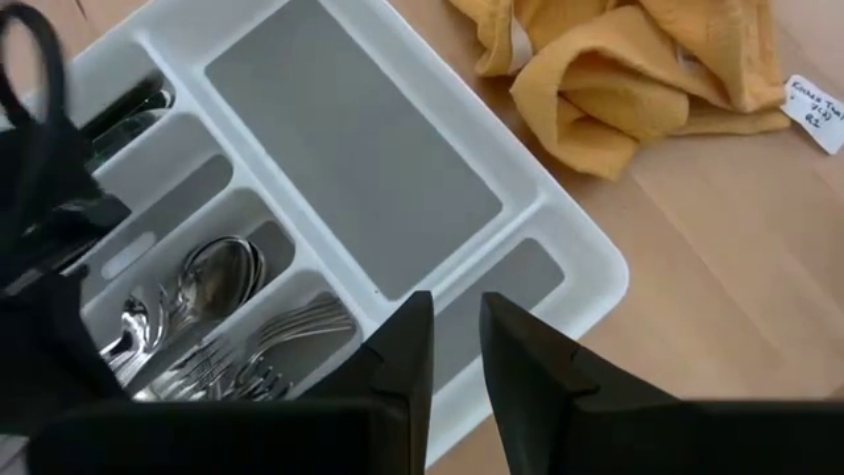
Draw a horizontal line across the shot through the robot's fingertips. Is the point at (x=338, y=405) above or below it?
below

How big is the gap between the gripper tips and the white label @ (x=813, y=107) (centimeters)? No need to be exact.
31 centimeters

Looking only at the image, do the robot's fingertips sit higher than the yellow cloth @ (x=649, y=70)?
no

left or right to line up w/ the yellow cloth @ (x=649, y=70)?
right

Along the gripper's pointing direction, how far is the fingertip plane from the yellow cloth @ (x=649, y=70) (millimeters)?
144 millimeters

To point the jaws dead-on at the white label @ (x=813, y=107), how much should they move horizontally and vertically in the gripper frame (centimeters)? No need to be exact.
right 24 centimeters, up 4 centimeters

